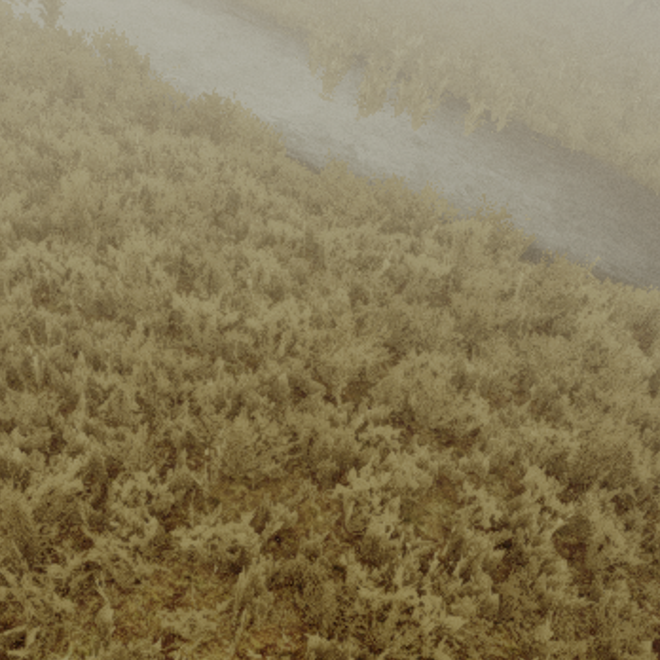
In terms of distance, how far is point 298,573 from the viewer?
4.11m

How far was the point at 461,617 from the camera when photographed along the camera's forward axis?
11.3 ft

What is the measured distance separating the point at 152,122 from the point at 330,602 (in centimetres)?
765

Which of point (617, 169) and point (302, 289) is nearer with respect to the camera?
point (302, 289)

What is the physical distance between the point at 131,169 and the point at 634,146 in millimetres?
9664

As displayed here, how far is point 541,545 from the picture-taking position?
14.6ft

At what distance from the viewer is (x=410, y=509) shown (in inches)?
190

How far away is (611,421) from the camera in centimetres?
528

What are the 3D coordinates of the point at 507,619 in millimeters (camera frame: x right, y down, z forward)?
(1296, 2116, 4234)

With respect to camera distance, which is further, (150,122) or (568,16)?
(568,16)

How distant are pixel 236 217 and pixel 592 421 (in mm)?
4476

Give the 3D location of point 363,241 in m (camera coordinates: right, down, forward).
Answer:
(0.41, -1.02, 7.28)

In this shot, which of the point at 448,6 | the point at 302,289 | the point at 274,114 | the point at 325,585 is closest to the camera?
the point at 325,585

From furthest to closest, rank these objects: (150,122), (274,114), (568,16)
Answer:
(568,16)
(274,114)
(150,122)

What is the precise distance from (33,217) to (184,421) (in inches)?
127

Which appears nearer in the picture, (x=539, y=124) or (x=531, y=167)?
(x=531, y=167)

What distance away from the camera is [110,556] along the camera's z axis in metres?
3.62

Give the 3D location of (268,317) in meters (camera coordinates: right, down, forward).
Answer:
(-0.53, -0.09, 5.40)

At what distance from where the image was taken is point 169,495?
4.10 meters

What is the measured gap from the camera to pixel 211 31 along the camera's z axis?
13229 millimetres

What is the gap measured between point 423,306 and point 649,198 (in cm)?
732

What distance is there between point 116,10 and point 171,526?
39.8 feet

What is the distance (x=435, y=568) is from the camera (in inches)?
163
